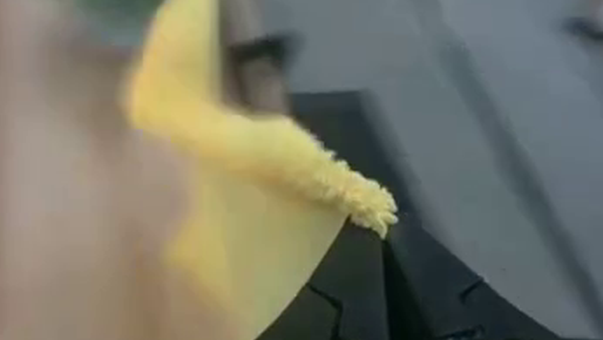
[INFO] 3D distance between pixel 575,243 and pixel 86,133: 178.2 cm.
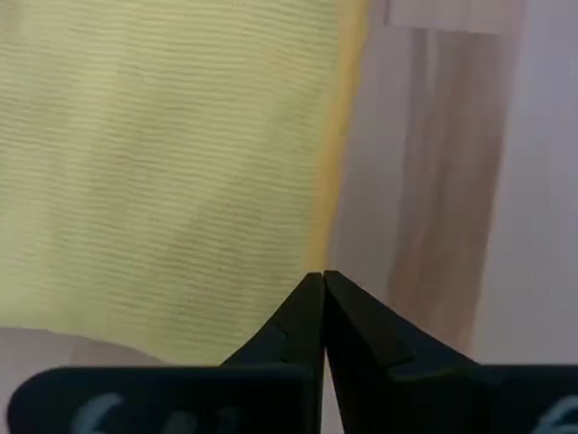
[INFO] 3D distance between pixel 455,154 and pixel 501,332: 5.4 cm.
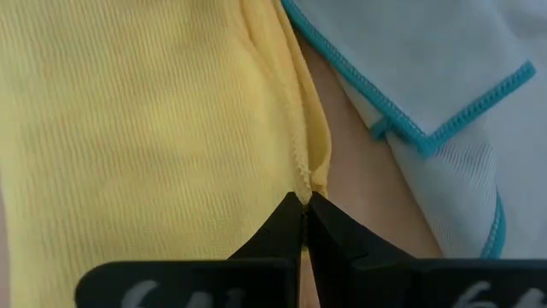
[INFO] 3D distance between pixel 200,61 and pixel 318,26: 6.2 cm.
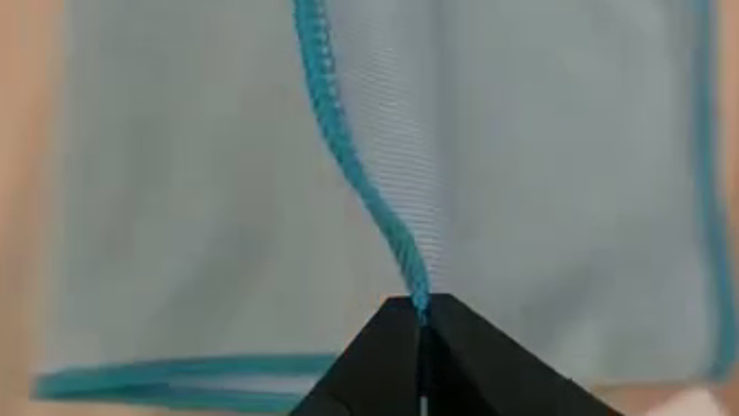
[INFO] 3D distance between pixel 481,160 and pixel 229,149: 7.8 cm.
